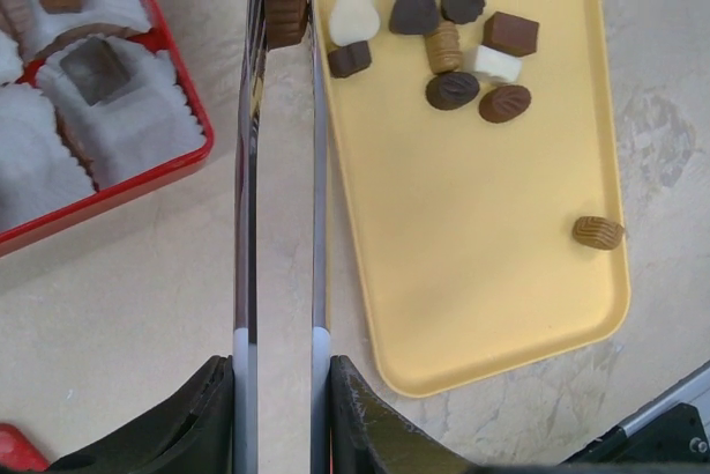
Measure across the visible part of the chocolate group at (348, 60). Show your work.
True size ≈ 2.6 cm
Edge pixels: (329, 67), (370, 53)
Size in the image = sqrt((370 - 329)^2 + (67 - 53)^2) = 43 px
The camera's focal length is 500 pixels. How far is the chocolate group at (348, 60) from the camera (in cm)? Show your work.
Depth = focal length * true size / size in the image = 500 * 2.6 / 43 = 30.2 cm
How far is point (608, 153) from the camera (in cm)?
37.5
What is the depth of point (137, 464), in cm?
6.9
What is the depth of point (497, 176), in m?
0.36
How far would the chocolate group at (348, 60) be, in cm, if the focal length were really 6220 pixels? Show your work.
Depth = focal length * true size / size in the image = 6220 * 2.6 / 43 = 376.1 cm
